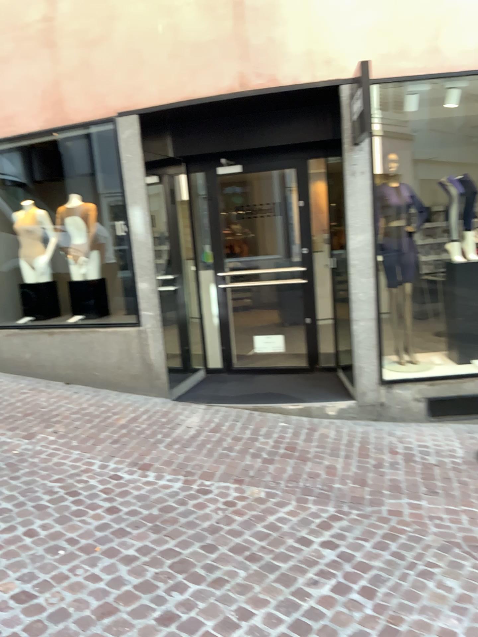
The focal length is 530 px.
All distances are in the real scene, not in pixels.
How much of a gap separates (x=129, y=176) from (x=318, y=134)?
172 cm

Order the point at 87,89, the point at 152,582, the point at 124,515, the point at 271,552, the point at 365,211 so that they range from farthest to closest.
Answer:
the point at 87,89 > the point at 365,211 > the point at 124,515 > the point at 271,552 > the point at 152,582

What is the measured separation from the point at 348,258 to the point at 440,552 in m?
2.38

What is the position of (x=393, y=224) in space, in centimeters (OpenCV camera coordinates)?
(134, -81, 466)

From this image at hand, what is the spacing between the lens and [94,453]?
3740 millimetres

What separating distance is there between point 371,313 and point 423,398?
86 centimetres

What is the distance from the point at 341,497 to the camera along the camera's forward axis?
127 inches

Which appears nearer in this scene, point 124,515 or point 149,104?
point 124,515

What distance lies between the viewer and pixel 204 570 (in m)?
2.45

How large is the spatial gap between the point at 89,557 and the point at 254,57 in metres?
3.62

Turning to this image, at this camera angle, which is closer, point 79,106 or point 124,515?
point 124,515

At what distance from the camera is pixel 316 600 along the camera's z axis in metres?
2.26

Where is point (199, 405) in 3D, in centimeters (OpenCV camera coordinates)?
(-36, 78, 466)

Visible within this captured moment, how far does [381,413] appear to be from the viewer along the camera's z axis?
4.47 metres

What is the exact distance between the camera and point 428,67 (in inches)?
161

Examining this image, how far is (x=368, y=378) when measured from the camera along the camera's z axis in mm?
4453

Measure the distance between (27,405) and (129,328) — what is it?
3.58ft

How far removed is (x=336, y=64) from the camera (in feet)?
13.3

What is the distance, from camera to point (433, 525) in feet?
9.60

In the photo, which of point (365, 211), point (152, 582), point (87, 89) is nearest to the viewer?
point (152, 582)

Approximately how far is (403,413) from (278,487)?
1.62 metres

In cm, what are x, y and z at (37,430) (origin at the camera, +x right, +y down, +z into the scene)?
(-156, 88, 410)
